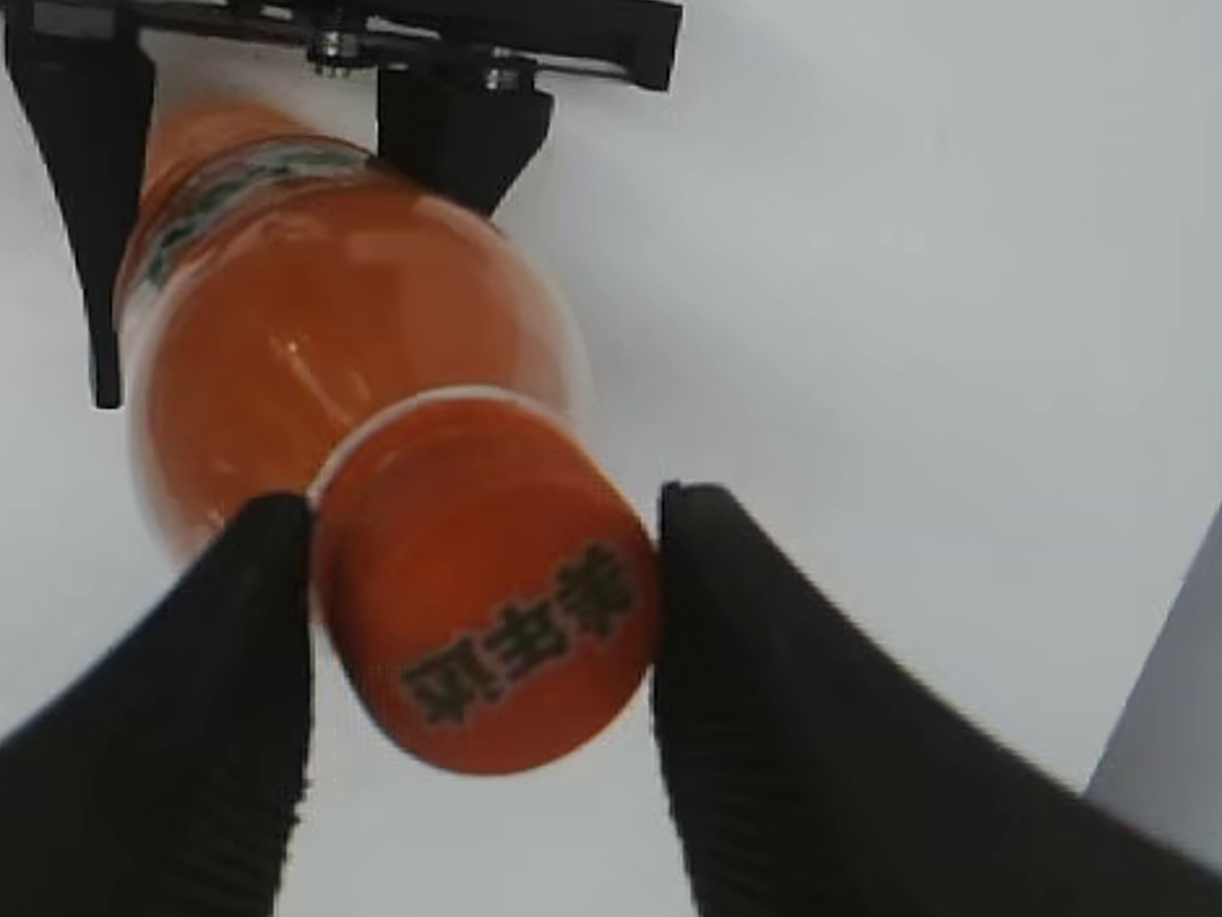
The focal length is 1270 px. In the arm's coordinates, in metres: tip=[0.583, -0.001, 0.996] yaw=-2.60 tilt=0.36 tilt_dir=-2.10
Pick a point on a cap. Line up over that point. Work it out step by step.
Cap: pixel (485, 590)
Spot straight below the gripper: (494, 592)
Gap right in the image ≈ -0.004 m
Gap up in the image ≈ 0.006 m
Image right, in the arm's axes = (cos(yaw), sin(yaw)) = (cos(-2.60), sin(-2.60)) = (-0.857, -0.516)
Image up, in the arm's axes = (-sin(yaw), cos(yaw)) = (0.516, -0.857)
Move = gap right × image right + gap up × image up = -0.004 × (-0.857, -0.516) + 0.006 × (0.516, -0.857) = (0.007, -0.003) m
Goal = tip + move = (0.583, -0.001) + (0.007, -0.003) = (0.590, -0.004) m
Length of the move = √(0.007² + (-0.003)²) = 0.008 m
Already lined up (within 0.02 m)? 0.008 < 0.02, so yes
